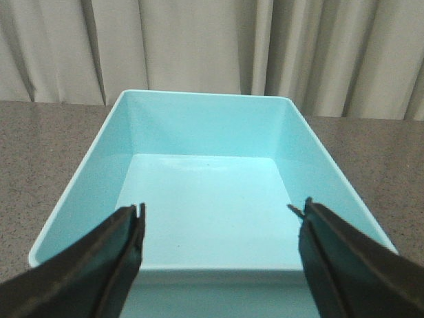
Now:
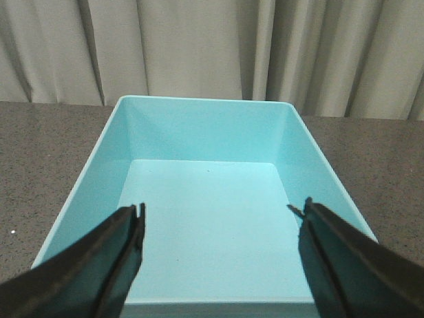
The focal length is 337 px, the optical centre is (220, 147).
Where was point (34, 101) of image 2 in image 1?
[36, 100]
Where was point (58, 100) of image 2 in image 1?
[61, 100]
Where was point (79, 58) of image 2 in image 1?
[82, 58]
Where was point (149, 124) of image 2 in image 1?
[150, 118]
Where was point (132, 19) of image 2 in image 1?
[134, 19]
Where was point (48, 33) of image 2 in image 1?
[52, 32]
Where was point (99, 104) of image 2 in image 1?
[101, 103]
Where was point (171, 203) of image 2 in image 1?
[171, 194]
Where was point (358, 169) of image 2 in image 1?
[356, 164]
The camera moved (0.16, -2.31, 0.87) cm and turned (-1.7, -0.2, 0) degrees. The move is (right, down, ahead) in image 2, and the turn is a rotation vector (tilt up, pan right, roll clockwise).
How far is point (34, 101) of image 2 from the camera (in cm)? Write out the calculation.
In image 1: (36, 100)
Lens distortion: small
Without the rotation = (36, 100) rotated by (1.7, 0.2, 0) degrees = (37, 90)
Shift in y = 90 - 101 = -11 px
Pixels from centre = 90 - 147 = -57 px
Depth = (focal length * move down - pixels from centre * move ahead) / shift = (337 * (-2.31) - (-57) * 0.87) / (-11) = (-778.47 - (-49.59)) / (-11) = -728.88 / (-11) = 66.3 cm
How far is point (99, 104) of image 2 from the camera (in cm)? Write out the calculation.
In image 1: (101, 103)
Lens distortion: small
Without the rotation = (101, 103) rotated by (1.7, 0.2, 0) degrees = (102, 93)
Shift in y = 93 - 104 = -11 px
Pixels from centre = 93 - 147 = -54 px
Depth = (focal length * move down - pixels from centre * move ahead) / shift = (337 * (-2.31) - (-54) * 0.87) / (-11) = (-778.47 - (-46.98)) / (-11) = -731.49 / (-11) = 66.5 cm
